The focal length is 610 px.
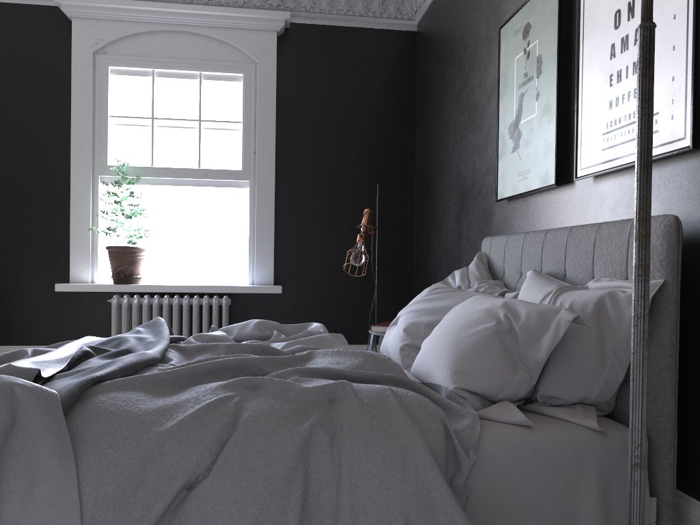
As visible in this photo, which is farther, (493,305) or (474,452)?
(493,305)

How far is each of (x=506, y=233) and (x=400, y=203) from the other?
2.42m

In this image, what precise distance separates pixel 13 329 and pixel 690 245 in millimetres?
5544

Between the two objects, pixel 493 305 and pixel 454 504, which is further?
pixel 493 305

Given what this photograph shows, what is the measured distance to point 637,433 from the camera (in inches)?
51.1

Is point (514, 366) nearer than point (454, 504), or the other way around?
point (454, 504)

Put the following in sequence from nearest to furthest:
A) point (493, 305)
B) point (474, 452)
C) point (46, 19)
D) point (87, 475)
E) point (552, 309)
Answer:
point (87, 475) → point (474, 452) → point (552, 309) → point (493, 305) → point (46, 19)

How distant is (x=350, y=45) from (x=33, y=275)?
3719 millimetres

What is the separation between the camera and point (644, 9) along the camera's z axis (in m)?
1.29

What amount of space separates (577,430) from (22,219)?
5284mm

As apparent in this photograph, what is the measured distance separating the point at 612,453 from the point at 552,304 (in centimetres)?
59

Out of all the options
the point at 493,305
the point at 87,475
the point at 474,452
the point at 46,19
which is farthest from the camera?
the point at 46,19

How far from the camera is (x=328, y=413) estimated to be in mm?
1962

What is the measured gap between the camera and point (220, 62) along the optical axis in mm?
5688

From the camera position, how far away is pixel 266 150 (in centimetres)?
573

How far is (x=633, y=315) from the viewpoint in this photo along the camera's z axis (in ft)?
4.29

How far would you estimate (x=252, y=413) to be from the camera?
6.25ft

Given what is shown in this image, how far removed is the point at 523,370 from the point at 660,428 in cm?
47

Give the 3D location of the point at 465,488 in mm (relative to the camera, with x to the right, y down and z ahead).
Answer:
(356, 660, 1871)

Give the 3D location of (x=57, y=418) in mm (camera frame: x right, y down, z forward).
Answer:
(-839, 411, 1739)

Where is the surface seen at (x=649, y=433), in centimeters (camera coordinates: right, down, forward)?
(102, 54, 207)

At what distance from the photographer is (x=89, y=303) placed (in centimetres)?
567

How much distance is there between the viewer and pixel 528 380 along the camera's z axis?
2.16m
